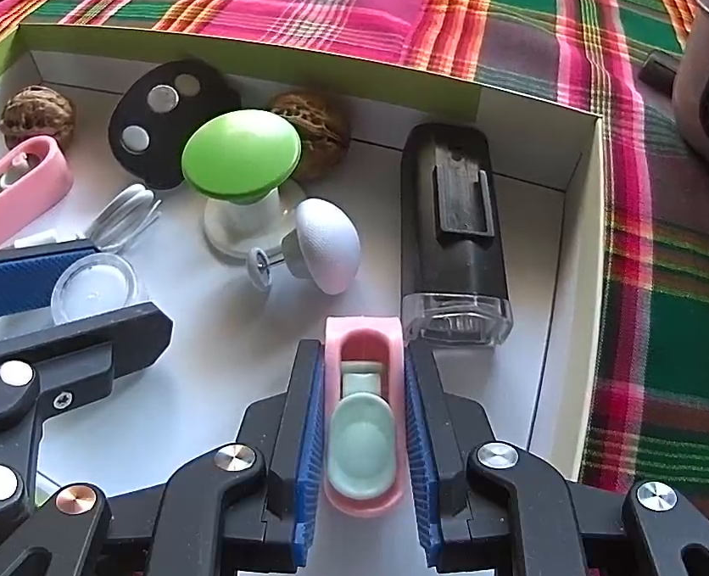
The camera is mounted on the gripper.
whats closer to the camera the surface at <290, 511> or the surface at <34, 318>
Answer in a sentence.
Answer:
From the camera's viewpoint, the closer of the surface at <290, 511> and the surface at <34, 318> is the surface at <290, 511>.
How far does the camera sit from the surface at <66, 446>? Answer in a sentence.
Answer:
In camera coordinates, the surface at <66, 446> has a depth of 4.9 in.
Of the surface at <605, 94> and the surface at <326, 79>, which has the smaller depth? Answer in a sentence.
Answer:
Comparing the surface at <605, 94> and the surface at <326, 79>, the smaller distance from the camera belongs to the surface at <326, 79>.
